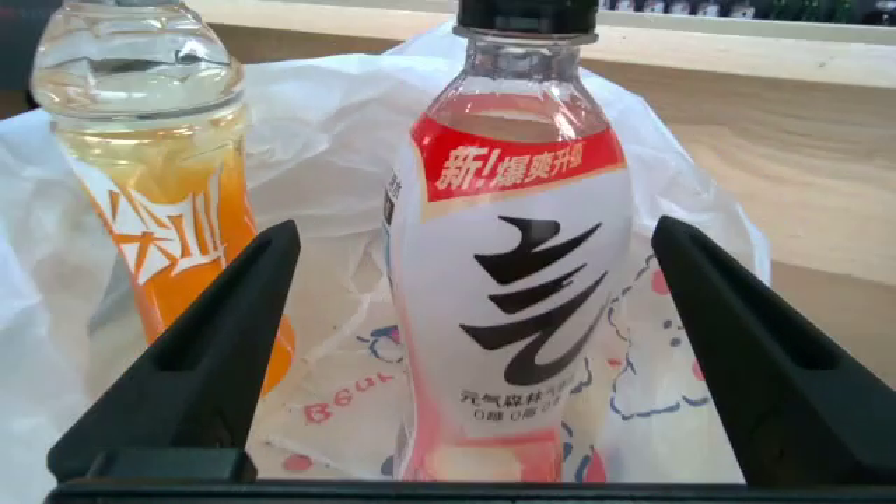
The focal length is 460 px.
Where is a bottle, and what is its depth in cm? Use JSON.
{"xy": [508, 209], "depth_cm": 9.4}
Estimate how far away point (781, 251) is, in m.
0.377
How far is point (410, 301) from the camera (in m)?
0.113
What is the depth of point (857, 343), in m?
0.302
